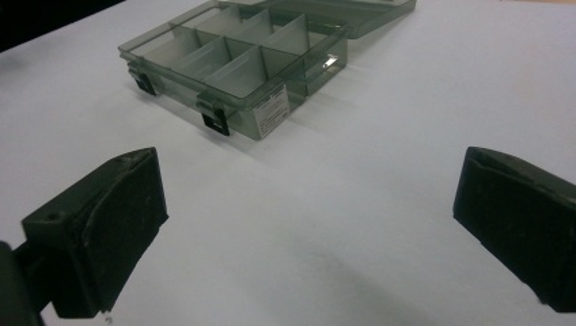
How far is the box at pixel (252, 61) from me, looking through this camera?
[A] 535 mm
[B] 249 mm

[B]

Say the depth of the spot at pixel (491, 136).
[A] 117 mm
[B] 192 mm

[B]

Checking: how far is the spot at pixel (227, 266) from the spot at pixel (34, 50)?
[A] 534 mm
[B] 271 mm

[A]

